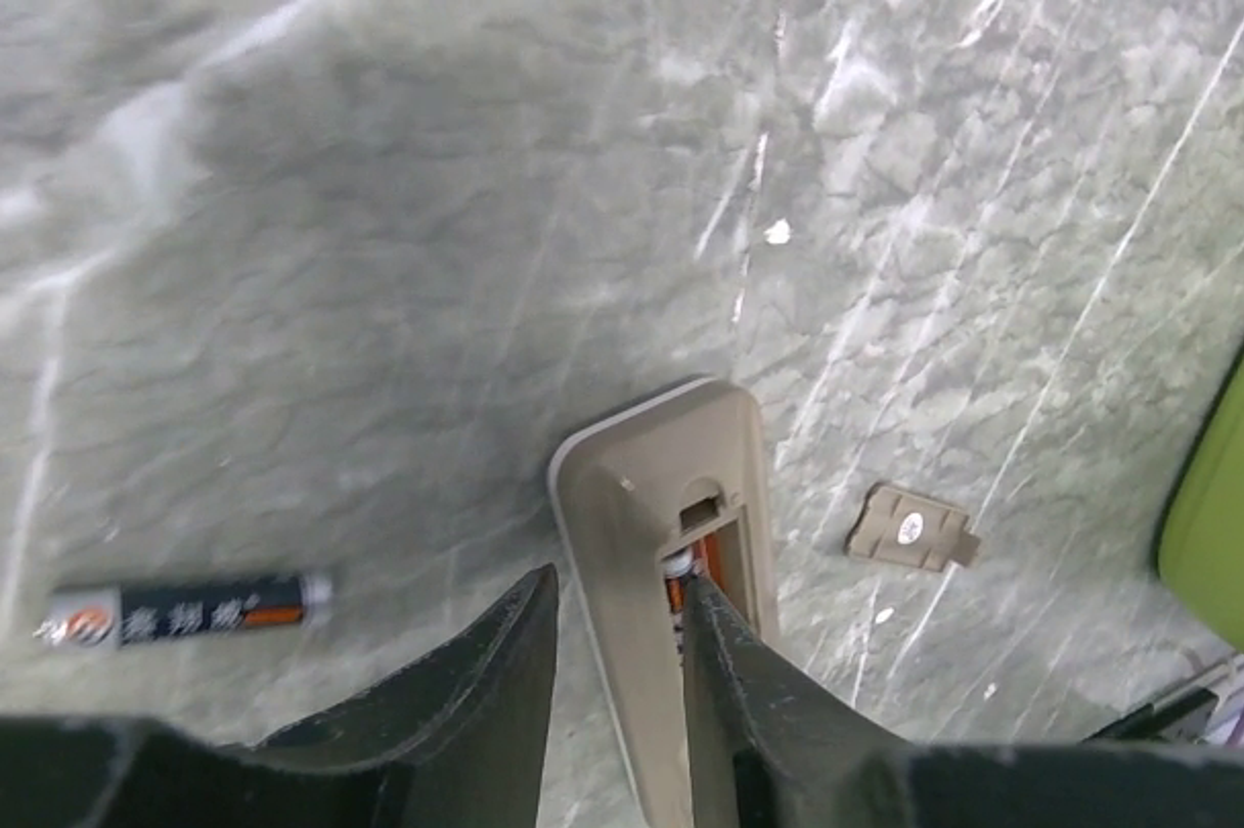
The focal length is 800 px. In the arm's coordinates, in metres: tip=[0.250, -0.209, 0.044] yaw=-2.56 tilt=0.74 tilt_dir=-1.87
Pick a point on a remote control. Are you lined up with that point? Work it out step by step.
Remote control: pixel (651, 614)
Going straight down, the gripper lands at: (546, 531)
Error right in the image: about 0.020 m
Error up in the image: about -0.021 m
Image right, in the arm's axes = (cos(yaw), sin(yaw)) = (cos(-2.56), sin(-2.56)) = (-0.836, -0.549)
Image up, in the arm's axes = (-sin(yaw), cos(yaw)) = (0.549, -0.836)
Move = error right * image right + error up * image up = 0.020 * (-0.836, -0.549) + (-0.021) * (0.549, -0.836) = (-0.028, 0.007) m
Target = tip + move = (0.250, -0.209) + (-0.028, 0.007) = (0.222, -0.202) m
Length of the move = sqrt((-0.028)^2 + 0.007^2) = 0.029 m
Lined up (within 0.02 m)? 0.029 >= 0.02, so no
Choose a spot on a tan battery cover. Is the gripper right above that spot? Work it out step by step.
Tan battery cover: pixel (913, 530)
Going straight down, the gripper lands at: (546, 531)
Error right in the image: about 0.130 m
Error up in the image: about -0.039 m
Image right, in the arm's axes = (cos(yaw), sin(yaw)) = (cos(-2.56), sin(-2.56)) = (-0.836, -0.549)
Image up, in the arm's axes = (-sin(yaw), cos(yaw)) = (0.549, -0.836)
Move = error right * image right + error up * image up = 0.130 * (-0.836, -0.549) + (-0.039) * (0.549, -0.836) = (-0.130, -0.039) m
Target = tip + move = (0.250, -0.209) + (-0.130, -0.039) = (0.120, -0.248) m
Length of the move = sqrt((-0.130)^2 + (-0.039)^2) = 0.136 m
Lined up (within 0.02 m)? 0.136 >= 0.02, so no
